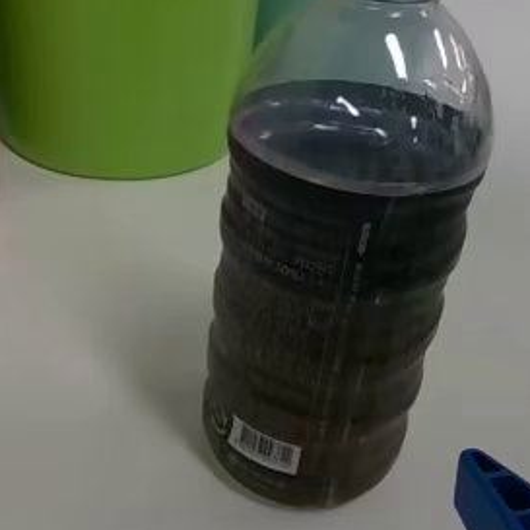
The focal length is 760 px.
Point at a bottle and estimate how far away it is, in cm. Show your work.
Position in the image: (358, 154)
Edge pixels: (230, 144), (465, 214)
Span in pixels = sqrt((465 - 230)**2 + (214 - 144)**2) = 245 px
Physical span ~ 6.2 cm
Distance = focal length * physical span / span in pixels = 760 * 6.2 / 245 = 19.2 cm
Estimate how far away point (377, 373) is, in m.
0.211
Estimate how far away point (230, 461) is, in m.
0.247
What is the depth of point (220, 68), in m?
0.408
